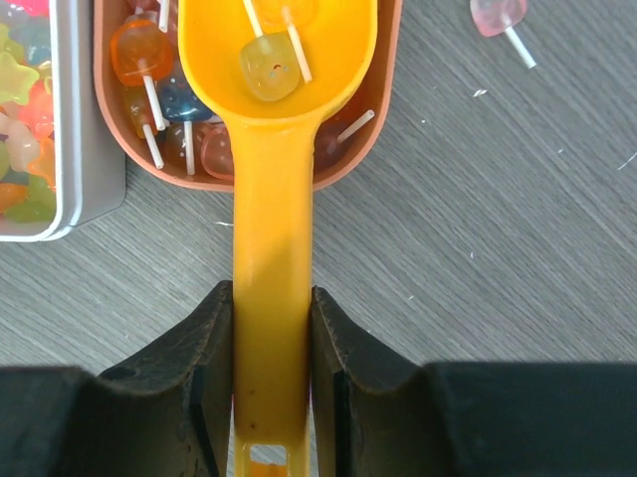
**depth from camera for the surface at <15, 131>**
Around 158 millimetres

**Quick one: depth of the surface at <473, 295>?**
Around 223 millimetres

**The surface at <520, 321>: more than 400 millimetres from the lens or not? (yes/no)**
No

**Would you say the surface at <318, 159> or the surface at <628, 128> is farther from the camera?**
The surface at <628, 128>

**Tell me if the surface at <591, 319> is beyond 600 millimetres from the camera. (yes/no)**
No

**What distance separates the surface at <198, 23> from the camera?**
Around 126 millimetres

